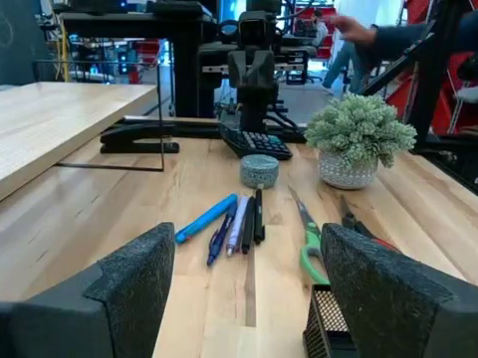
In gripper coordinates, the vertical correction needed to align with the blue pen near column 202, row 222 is 130 millimeters down.
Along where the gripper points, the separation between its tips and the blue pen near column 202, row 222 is 268 millimeters.
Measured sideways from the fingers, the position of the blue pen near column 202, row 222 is 35 millimeters left.
